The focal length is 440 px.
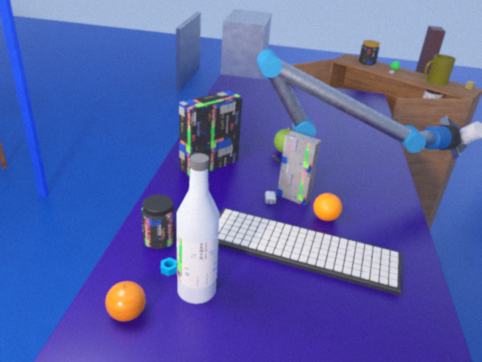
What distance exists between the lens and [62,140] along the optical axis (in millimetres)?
2935

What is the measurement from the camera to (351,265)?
943mm

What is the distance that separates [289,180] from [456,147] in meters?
0.478

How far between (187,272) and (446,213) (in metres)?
2.131

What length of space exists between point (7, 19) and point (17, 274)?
43.29 inches

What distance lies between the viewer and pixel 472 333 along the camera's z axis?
178.9 centimetres

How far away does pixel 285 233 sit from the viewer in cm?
102.2

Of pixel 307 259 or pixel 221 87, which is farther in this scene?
pixel 221 87

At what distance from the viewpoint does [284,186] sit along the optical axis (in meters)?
1.161

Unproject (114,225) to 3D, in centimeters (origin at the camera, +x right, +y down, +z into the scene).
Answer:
(-64.0, 22.4, 222.1)

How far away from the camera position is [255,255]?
96.8 cm

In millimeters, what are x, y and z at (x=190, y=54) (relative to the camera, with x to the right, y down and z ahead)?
(-457, -1151, 3995)

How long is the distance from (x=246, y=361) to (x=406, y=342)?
0.300m

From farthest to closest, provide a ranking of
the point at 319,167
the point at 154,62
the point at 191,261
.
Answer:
1. the point at 154,62
2. the point at 319,167
3. the point at 191,261

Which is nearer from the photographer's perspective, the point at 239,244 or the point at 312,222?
the point at 239,244

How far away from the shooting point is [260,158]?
135.1cm

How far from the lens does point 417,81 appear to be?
1.921 metres
